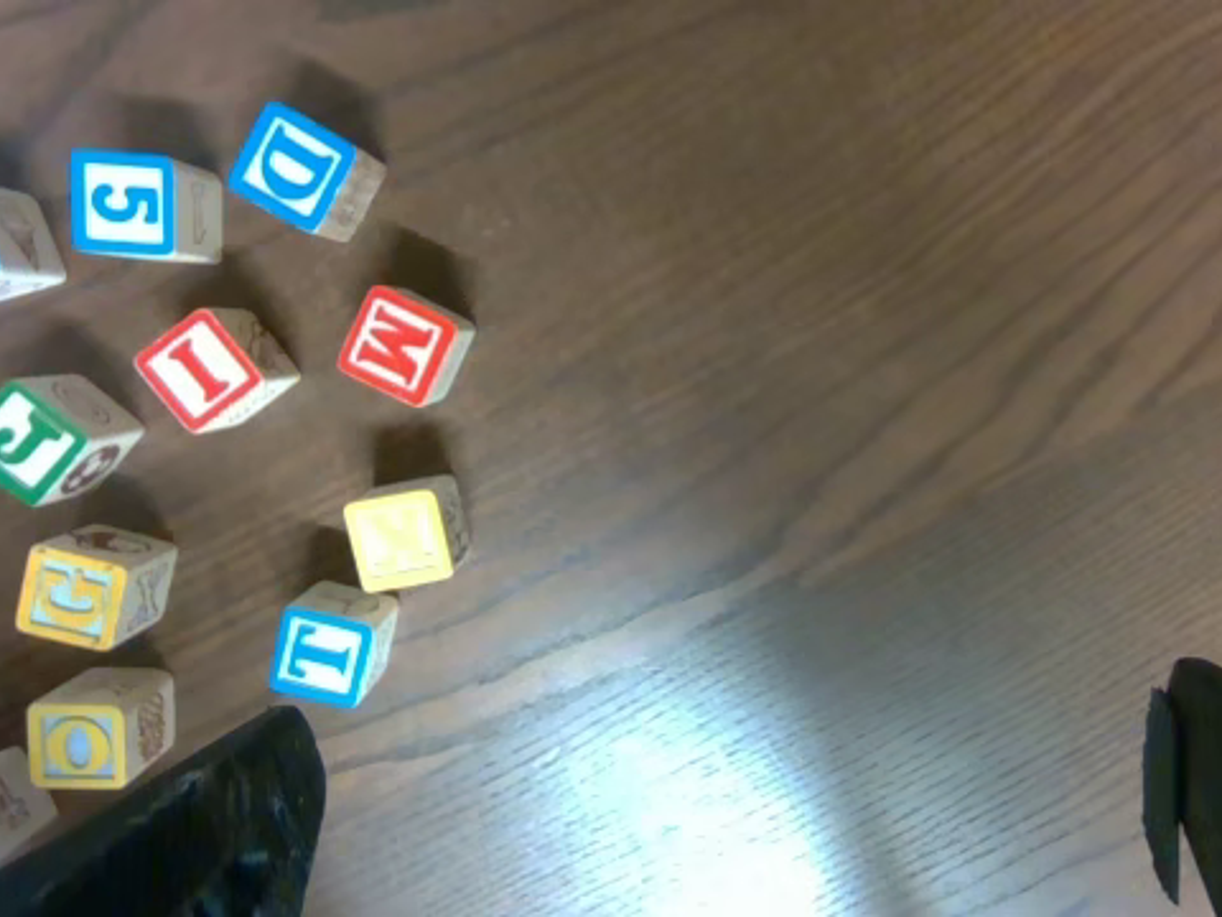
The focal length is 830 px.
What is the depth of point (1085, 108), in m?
0.298
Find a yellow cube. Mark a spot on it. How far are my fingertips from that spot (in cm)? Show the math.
Where the fingertips would meet: pixel (713, 757), depth ≈ 9.5 cm
Yellow cube: pixel (403, 520), depth ≈ 27.0 cm
Ahead = object depth - fingertip depth = 27.0 - 9.5 = 17.5 cm
Right of the fingertips ≈ -10.2 cm
Down from the fingertips ≈ -1.3 cm
Distance = √(ahead² + right² + down²) = √(17.5² + (-10.2)² + (-1.3)²) = 20.3 cm
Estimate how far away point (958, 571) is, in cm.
31.9
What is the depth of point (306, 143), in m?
0.252
